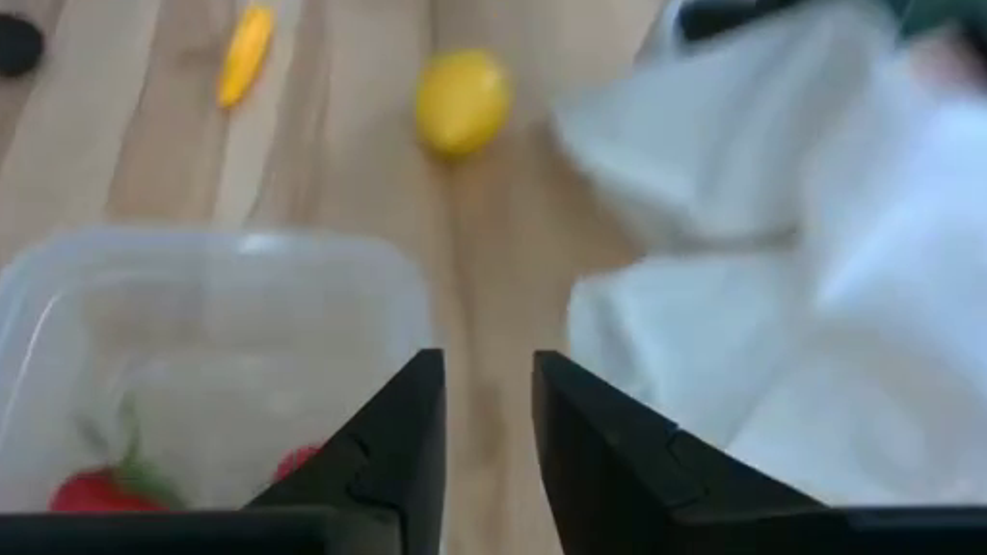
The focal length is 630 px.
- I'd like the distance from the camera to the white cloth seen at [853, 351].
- 20.4 cm
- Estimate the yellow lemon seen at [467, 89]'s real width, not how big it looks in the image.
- 4.0 cm
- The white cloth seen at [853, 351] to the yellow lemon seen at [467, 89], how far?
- 17.1 cm
